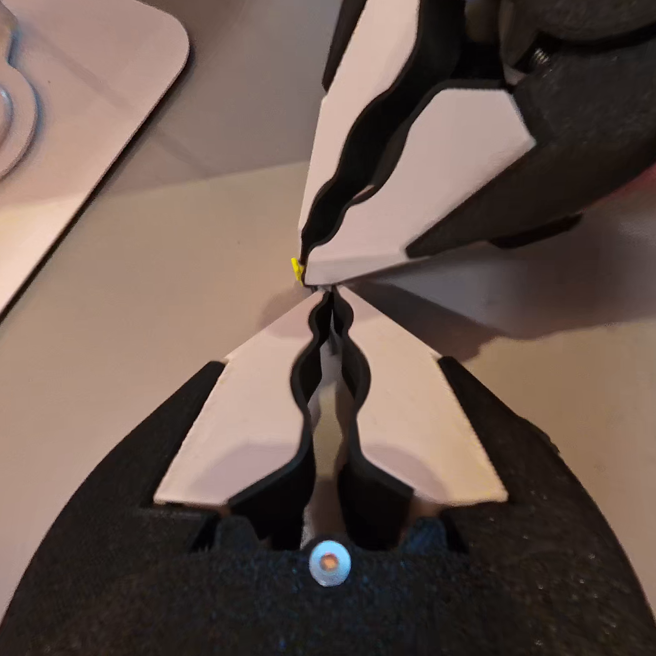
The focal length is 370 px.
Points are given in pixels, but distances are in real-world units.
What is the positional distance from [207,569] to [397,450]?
38 millimetres

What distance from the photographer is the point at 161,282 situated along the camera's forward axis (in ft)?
0.58

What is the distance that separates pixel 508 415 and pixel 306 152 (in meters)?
0.16

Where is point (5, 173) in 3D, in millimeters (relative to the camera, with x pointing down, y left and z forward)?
(-79, 166, 194)

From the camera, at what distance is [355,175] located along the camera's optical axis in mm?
121

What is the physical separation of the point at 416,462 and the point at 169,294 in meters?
0.15

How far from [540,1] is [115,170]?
0.20 meters

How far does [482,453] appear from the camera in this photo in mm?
70

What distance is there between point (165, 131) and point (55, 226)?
0.242 ft

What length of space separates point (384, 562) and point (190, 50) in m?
0.26

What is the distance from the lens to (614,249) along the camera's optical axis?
0.529ft

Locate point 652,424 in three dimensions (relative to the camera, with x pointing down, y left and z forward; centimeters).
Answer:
(3.9, -13.2, 14.5)

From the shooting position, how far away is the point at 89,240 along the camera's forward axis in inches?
7.33

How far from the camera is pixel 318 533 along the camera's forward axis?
0.15 metres

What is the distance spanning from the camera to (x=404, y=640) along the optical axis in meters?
0.04

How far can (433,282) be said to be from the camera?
166 millimetres

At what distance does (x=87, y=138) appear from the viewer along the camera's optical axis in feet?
0.64

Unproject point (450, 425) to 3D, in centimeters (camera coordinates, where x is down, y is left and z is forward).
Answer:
(2.1, -2.6, 7.6)
